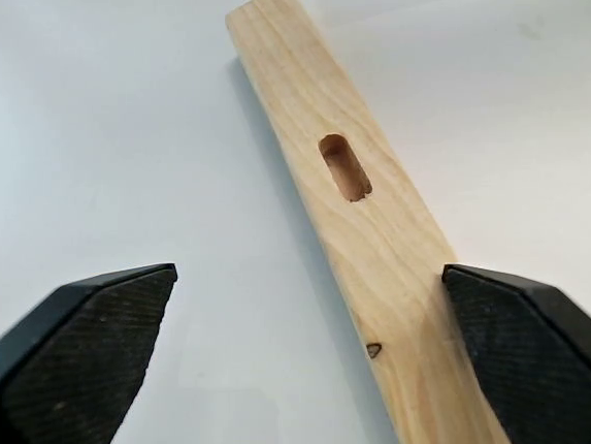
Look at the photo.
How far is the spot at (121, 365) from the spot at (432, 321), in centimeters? 8.1
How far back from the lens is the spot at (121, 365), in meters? 0.071
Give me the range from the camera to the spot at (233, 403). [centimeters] 11.0
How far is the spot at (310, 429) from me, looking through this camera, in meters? 0.101
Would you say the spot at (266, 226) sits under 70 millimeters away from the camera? no
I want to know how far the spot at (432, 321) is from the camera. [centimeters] 8.6
